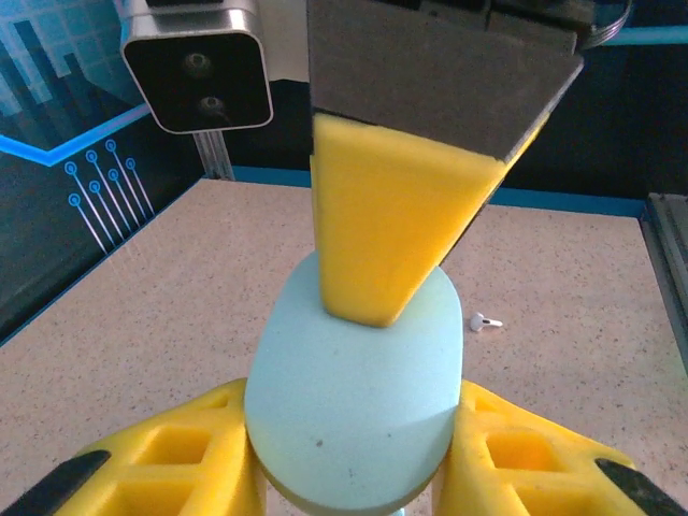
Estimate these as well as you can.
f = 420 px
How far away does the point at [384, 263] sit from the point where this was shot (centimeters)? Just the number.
7
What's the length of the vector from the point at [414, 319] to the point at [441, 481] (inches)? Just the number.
1
